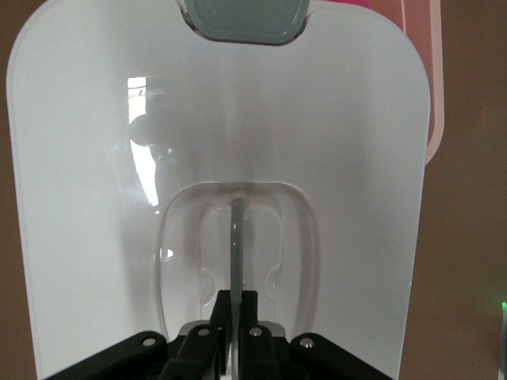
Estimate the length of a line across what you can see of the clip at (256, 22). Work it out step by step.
Physical size ≈ 6.4 cm
Endpoints: (186, 22), (304, 22)
Size in pixels = 304 − 186 = 118 px
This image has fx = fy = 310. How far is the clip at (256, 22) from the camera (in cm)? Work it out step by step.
Distance = focal length × physical size / size in pixels = 310 × 6.4 / 118 = 16.8 cm
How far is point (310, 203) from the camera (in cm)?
20.0
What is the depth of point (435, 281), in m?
0.489
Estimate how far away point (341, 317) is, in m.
0.212
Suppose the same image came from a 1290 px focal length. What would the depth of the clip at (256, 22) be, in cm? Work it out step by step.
Distance = focal length × physical size / size in pixels = 1290 × 6.4 / 118 = 70.0 cm
